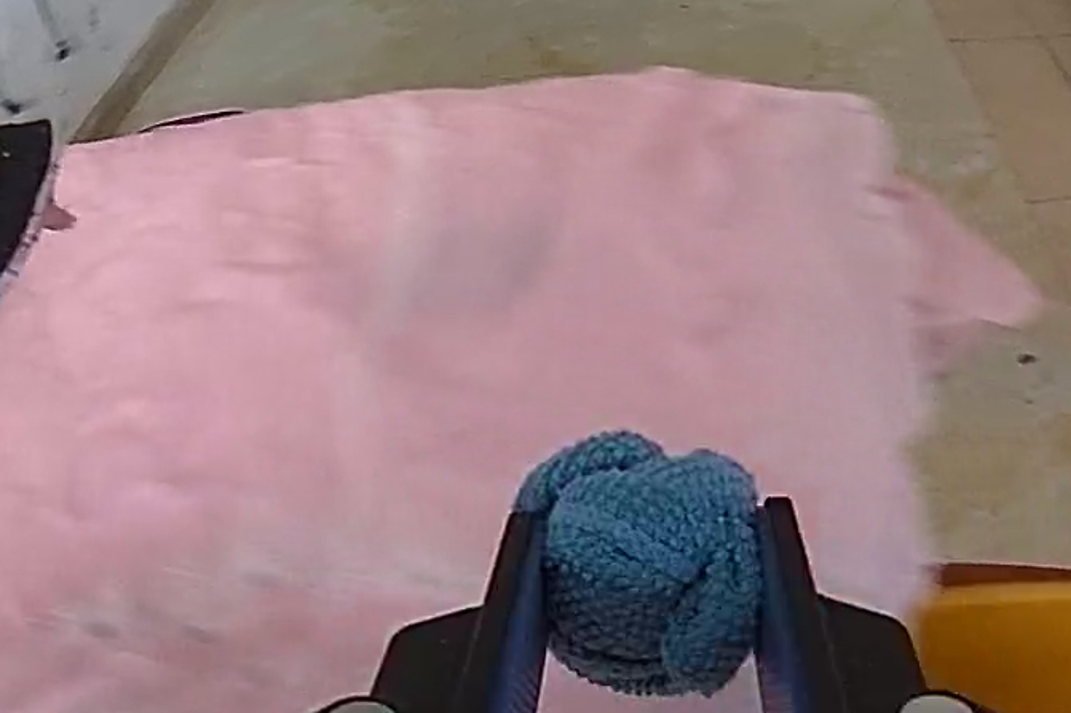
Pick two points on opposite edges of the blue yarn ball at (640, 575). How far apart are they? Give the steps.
True span ≈ 3.2 cm
Opposite edges: (640, 436), (640, 693)
Span in the image = 693 - 436 = 257 px
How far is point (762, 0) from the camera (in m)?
1.956
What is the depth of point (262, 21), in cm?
225.8
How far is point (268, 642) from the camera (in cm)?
16.8
